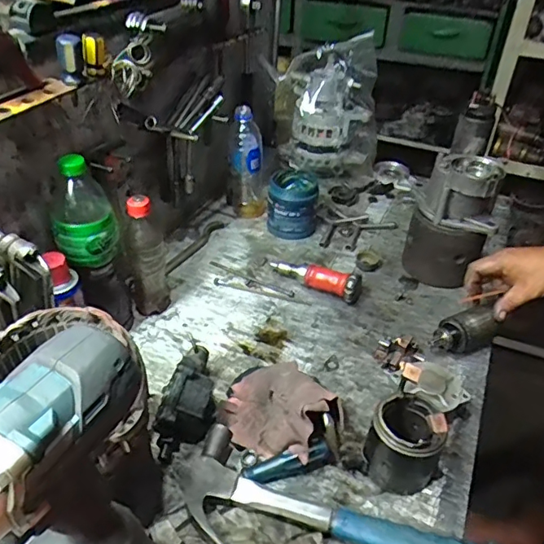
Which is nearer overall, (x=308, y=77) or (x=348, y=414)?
(x=348, y=414)

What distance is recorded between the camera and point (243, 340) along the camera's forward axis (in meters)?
0.76

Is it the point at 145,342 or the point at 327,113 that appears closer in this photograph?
the point at 145,342

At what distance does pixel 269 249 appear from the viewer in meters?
0.94

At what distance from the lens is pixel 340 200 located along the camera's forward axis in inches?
43.16

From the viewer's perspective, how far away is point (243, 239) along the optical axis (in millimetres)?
967

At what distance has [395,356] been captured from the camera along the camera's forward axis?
733 mm

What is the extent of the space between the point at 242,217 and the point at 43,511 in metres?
0.81

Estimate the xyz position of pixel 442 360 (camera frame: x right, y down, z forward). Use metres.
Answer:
(0.248, 0.128, 0.742)

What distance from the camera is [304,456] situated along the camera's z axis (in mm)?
573

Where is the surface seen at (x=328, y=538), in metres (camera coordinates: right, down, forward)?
(0.059, 0.278, 0.533)

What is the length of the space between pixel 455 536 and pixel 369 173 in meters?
0.80

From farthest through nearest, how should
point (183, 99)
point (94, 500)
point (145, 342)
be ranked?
point (183, 99), point (145, 342), point (94, 500)

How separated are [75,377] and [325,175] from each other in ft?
3.14

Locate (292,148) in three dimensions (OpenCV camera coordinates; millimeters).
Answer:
(47, -277, 1147)

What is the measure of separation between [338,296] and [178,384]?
34.0 cm

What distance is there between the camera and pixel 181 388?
1.920 ft

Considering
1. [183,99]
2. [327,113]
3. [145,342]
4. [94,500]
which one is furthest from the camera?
[327,113]

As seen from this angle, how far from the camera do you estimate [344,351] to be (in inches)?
29.59

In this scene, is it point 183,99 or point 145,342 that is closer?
point 145,342

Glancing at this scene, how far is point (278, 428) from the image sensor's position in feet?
2.00

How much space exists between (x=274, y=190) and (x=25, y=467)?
73.1 centimetres

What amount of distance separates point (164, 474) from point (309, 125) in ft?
2.47
